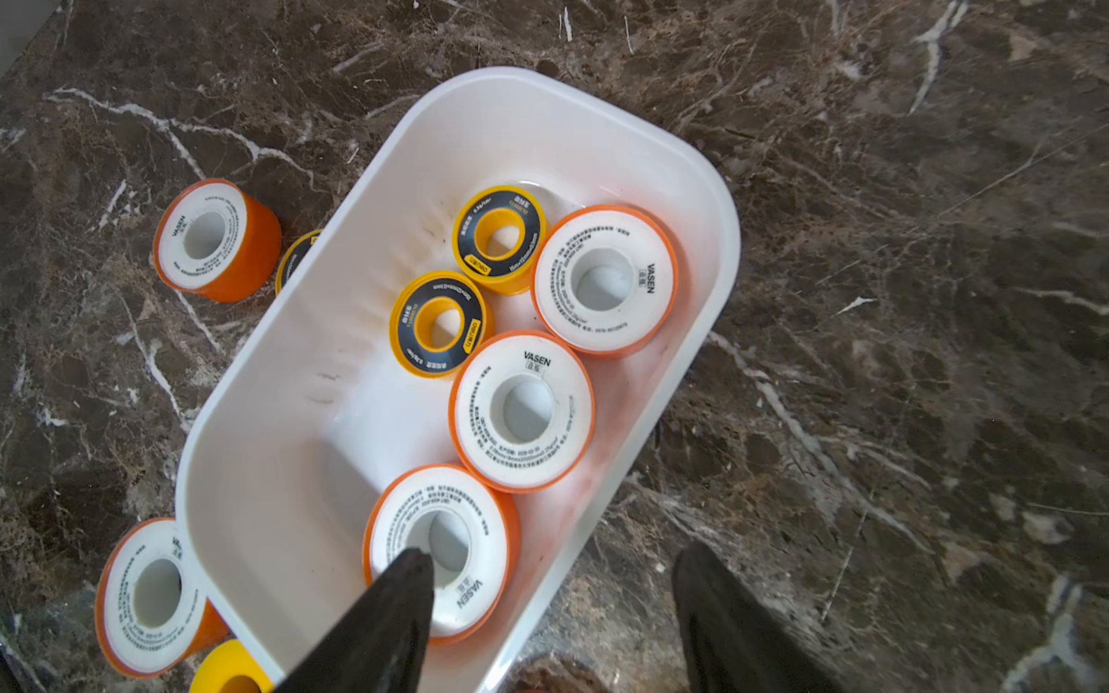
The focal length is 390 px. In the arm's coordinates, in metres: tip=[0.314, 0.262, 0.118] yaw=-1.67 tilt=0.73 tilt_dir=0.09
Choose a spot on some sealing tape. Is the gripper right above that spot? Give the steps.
Sealing tape: at (535, 367)
Going straight down, the gripper lands at: (574, 533)
Error right in the picture: about -0.022 m
Error up in the picture: about 0.062 m
Picture right, in the arm's axes = (cos(yaw), sin(yaw)) = (cos(-1.67), sin(-1.67)) = (-0.099, -0.995)
Picture up, in the arm's axes = (-sin(yaw), cos(yaw)) = (0.995, -0.099)
Move = error right * picture right + error up * picture up = -0.022 * (-0.099, -0.995) + 0.062 * (0.995, -0.099) = (0.064, 0.016) m
New position = tip + move = (0.314, 0.262) + (0.064, 0.016) = (0.378, 0.278) m
Distance to move = sqrt(0.064^2 + 0.016^2) = 0.066 m
Lined up (within 0.02 m)? 0.066 >= 0.02, so no
